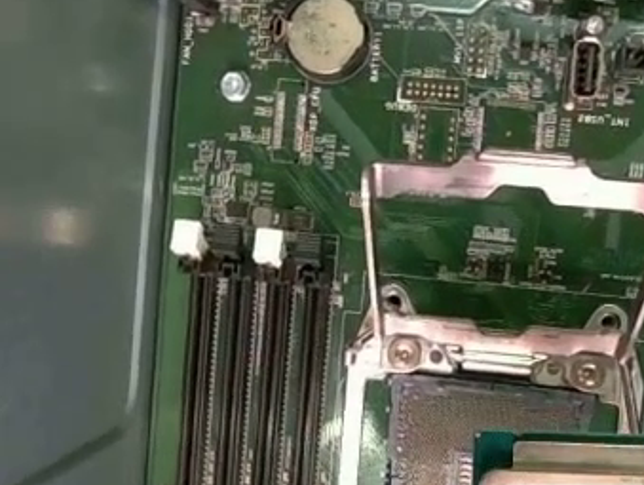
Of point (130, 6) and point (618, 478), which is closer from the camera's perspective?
point (618, 478)

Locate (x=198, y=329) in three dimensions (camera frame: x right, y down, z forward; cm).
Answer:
(-3.2, 2.3, 20.2)

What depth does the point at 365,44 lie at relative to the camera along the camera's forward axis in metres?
0.192

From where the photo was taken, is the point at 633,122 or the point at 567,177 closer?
the point at 567,177

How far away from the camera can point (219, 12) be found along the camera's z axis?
0.203 m

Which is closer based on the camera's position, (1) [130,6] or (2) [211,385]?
(1) [130,6]

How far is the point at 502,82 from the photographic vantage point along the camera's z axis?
188 mm

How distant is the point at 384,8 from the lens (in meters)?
0.194

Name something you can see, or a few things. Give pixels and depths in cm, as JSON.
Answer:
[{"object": "cpu cover", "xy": [523, 181], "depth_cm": 13.6}, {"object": "coin battery", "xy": [323, 31], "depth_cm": 19.1}]

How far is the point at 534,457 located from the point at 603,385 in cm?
4.1

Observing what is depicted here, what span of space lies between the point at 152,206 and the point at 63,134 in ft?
0.142

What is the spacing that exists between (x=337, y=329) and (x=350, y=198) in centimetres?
3.4

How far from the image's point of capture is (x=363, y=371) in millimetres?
195

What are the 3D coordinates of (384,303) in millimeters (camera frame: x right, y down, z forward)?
(16, 16, 192)

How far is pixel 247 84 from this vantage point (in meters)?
0.201

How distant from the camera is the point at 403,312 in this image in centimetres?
18.9

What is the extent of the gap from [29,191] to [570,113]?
12.5cm

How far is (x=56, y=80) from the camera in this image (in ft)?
0.514
